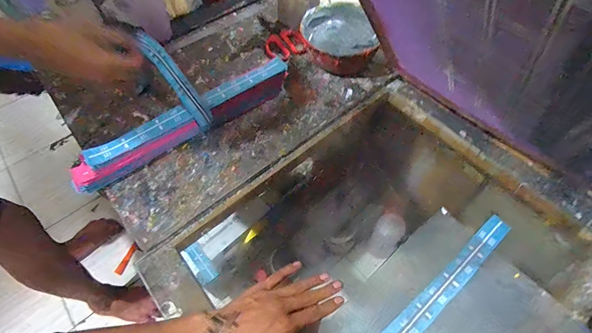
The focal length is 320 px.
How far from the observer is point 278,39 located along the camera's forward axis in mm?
744

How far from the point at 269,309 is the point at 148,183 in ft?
0.999

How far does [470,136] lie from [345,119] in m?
0.233

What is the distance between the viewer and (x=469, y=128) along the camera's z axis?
23.33 inches

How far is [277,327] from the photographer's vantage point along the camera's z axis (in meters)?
0.404

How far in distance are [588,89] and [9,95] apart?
37.77 inches

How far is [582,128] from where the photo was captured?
500 mm

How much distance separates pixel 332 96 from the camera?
654 mm

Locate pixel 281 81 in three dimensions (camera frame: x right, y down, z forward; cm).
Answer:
(-3.0, -17.4, 64.8)

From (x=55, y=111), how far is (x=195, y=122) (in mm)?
327

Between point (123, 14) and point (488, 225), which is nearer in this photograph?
point (488, 225)

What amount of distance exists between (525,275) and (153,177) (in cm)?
60.7

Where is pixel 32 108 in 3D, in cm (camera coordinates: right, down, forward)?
(-51.3, -11.4, 61.9)

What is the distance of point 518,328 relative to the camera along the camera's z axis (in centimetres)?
42.6

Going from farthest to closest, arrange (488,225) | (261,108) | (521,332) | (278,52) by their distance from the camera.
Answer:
1. (278,52)
2. (261,108)
3. (488,225)
4. (521,332)

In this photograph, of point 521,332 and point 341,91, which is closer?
point 521,332

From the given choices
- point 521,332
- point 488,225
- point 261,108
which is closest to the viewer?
point 521,332

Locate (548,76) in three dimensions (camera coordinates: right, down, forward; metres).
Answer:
(0.406, -0.144, 0.512)

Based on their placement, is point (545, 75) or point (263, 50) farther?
point (263, 50)

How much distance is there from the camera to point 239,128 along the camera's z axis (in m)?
0.611

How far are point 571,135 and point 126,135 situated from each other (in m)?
0.730

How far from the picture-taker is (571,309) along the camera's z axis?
43.4 cm

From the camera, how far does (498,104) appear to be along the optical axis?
22.12 inches
